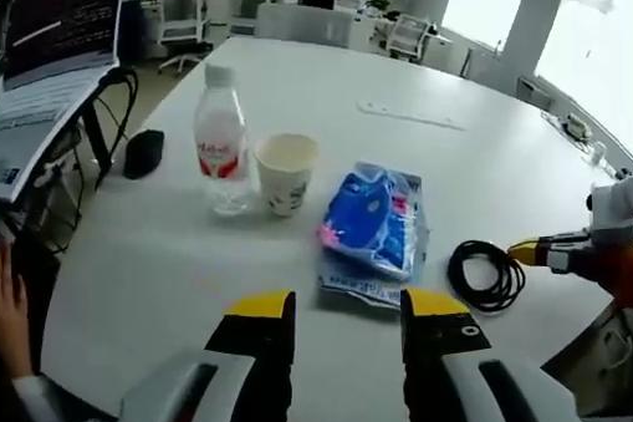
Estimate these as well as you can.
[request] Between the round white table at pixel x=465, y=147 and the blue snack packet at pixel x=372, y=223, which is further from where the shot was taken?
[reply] It's the round white table.
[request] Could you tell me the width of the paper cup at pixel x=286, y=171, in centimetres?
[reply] Approximately 5.7cm.
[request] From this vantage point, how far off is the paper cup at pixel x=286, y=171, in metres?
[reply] Roughly 0.250m from the viewpoint.
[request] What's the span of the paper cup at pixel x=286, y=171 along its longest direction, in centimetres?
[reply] Around 9.4cm long.
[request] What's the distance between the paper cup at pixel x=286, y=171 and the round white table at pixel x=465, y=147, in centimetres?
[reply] ~46.9cm
